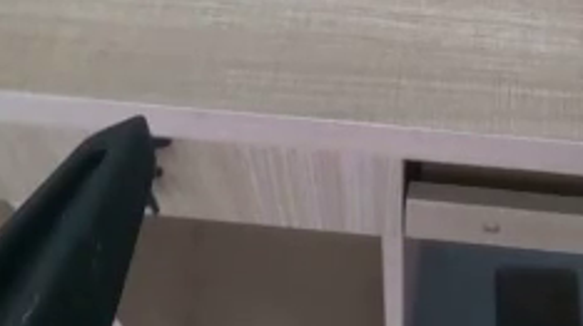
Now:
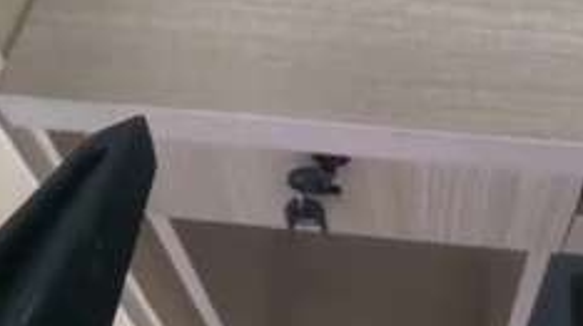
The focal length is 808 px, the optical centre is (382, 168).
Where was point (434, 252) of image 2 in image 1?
[349, 245]
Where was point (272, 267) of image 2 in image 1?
[185, 259]
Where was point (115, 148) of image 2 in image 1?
on the gripper
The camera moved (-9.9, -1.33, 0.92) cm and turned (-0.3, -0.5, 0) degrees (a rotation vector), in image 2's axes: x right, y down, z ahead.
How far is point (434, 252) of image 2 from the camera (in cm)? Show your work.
Match in image 1: (349, 245)
Lens distortion: small
Corrected for the turn = (349, 245) rotated by (0.3, 0.5, 0) degrees = (356, 241)
Disparity in x = 356 - 434 = -78 px
Pixels from centre = 356 - 382 = -26 px
Depth = (focal length × move right - pixels from centre × move ahead) / disparity = (808 × (-9.9) - (-26) × 0.92) / (-78) = (-7999.2 - (-23.92)) / (-78) = -7975.28 / (-78) = 102.2 cm
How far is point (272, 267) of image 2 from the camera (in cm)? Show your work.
Match in image 1: (185, 259)
Lens distortion: small
Corrected for the turn = (185, 259) rotated by (0.3, 0.5, 0) degrees = (193, 255)
Disparity in x = 193 - 272 = -79 px
Pixels from centre = 193 - 382 = -189 px
Depth = (focal length × move right - pixels from centre × move ahead) / disparity = (808 × (-9.9) - (-189) × 0.92) / (-79) = (-7999.2 - (-173.88)) / (-79) = -7825.32 / (-79) = 99.1 cm
